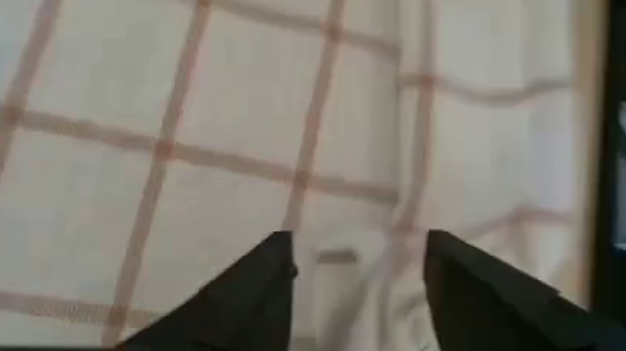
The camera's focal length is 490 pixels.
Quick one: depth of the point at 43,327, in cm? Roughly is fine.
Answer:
17 cm
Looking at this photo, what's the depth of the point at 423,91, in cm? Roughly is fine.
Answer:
23 cm
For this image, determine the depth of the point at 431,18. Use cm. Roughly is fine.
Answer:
23 cm
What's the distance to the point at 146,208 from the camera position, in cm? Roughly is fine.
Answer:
19 cm
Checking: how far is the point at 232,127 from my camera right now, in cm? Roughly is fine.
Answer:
20 cm
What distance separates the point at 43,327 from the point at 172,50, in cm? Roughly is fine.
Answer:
11 cm
